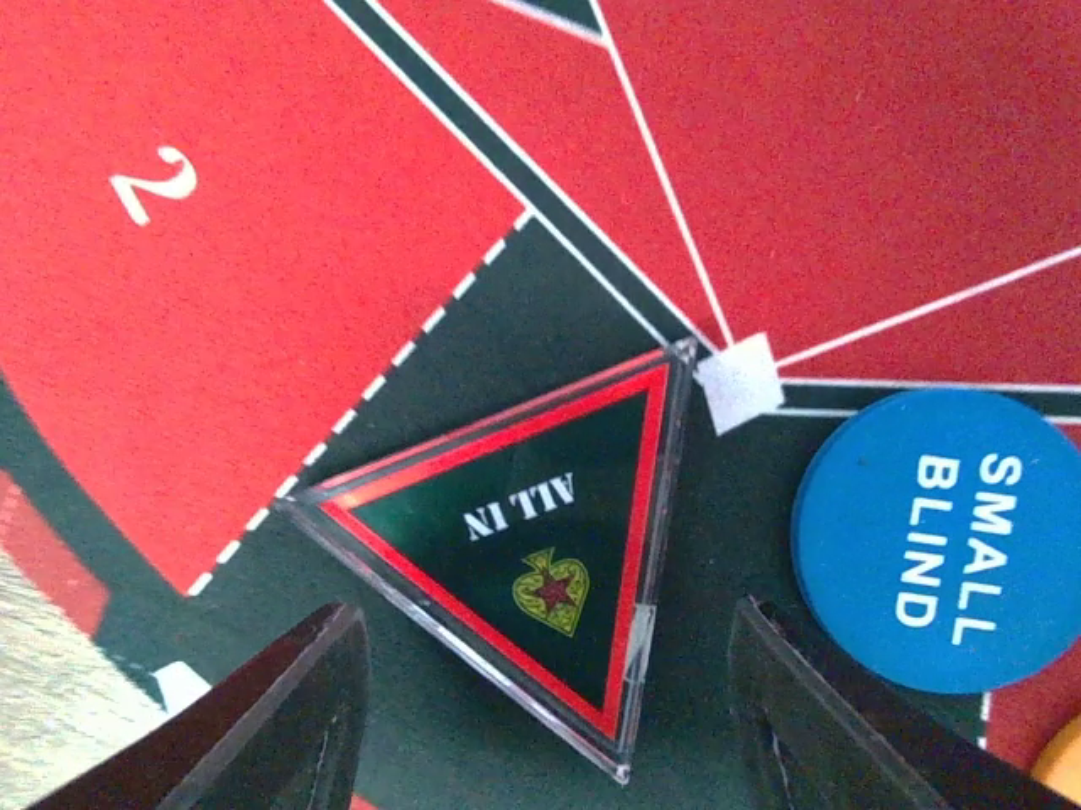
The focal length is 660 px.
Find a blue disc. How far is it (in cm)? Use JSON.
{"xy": [936, 518], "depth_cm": 10.3}
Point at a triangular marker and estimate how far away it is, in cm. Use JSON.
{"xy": [512, 532], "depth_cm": 11.0}
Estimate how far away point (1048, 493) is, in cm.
10.2
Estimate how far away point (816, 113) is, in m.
0.107
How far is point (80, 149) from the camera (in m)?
0.113
